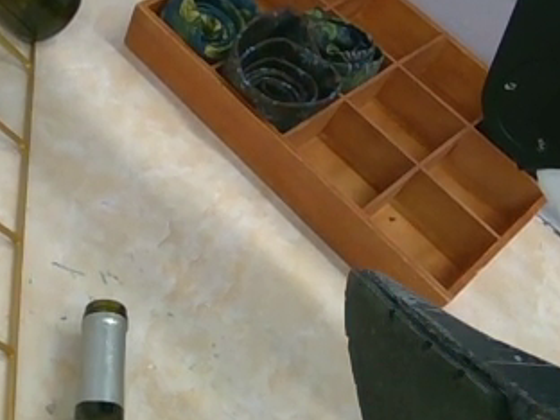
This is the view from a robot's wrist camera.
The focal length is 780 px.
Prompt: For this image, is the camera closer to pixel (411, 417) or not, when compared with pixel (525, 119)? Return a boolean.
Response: true

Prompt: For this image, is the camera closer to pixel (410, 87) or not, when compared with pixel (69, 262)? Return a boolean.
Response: false

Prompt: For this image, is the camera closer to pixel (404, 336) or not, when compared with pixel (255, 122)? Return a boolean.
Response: true

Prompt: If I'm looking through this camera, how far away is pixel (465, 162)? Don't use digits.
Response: seventy-two centimetres

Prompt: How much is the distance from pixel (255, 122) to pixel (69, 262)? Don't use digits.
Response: nineteen centimetres

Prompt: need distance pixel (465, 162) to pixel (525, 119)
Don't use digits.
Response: thirty-two centimetres

